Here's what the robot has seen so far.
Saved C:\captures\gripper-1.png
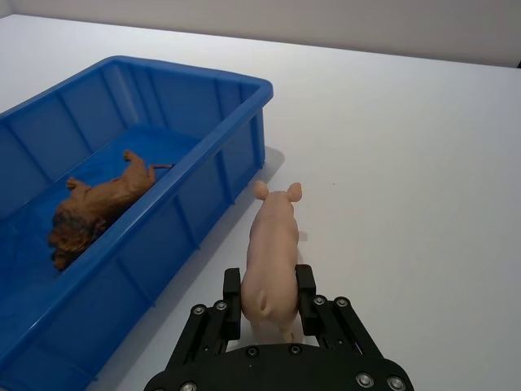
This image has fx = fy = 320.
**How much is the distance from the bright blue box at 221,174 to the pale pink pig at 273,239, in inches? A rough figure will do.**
approximately 3 in

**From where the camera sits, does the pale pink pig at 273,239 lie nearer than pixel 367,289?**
yep

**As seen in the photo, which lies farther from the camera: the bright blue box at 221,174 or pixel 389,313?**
the bright blue box at 221,174

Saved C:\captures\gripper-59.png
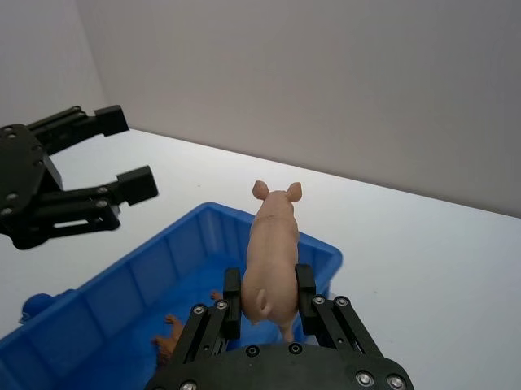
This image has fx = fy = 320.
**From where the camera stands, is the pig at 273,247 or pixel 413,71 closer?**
the pig at 273,247

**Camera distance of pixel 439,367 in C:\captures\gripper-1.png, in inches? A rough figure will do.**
approximately 7 in

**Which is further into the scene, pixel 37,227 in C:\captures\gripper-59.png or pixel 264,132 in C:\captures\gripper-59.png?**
pixel 264,132 in C:\captures\gripper-59.png

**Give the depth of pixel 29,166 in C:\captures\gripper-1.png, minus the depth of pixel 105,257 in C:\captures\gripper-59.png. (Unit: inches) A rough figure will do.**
-7 in

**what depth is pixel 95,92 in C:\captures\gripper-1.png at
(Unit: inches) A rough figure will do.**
approximately 12 in

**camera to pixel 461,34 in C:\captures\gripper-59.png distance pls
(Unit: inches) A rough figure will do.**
approximately 15 in

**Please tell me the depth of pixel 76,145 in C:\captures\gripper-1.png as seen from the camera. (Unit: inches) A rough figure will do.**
approximately 12 in

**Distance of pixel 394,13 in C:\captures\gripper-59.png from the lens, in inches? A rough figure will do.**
approximately 16 in

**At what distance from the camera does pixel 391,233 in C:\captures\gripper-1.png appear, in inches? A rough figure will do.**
approximately 9 in

